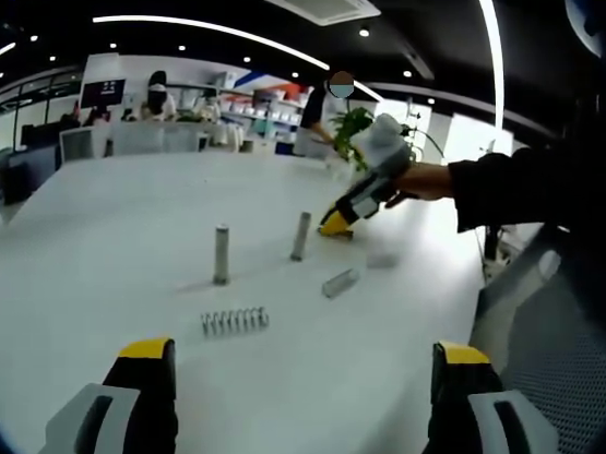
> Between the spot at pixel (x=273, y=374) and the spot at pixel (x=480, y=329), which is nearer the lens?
The spot at pixel (x=273, y=374).
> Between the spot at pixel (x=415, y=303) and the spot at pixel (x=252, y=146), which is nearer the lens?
The spot at pixel (x=415, y=303).
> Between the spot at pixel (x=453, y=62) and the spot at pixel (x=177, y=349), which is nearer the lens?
The spot at pixel (x=177, y=349).
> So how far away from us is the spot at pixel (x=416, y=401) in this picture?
4.6in.
